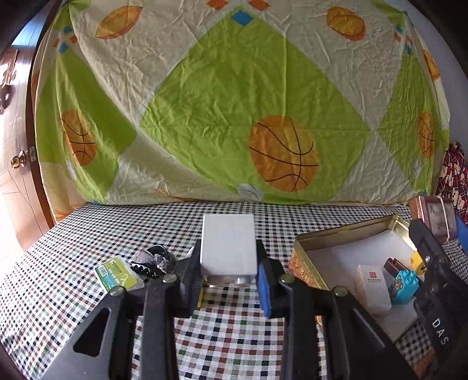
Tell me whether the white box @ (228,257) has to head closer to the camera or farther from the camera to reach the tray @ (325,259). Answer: Farther
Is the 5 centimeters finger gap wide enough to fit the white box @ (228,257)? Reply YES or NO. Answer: YES
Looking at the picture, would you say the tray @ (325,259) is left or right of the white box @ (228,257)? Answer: Right
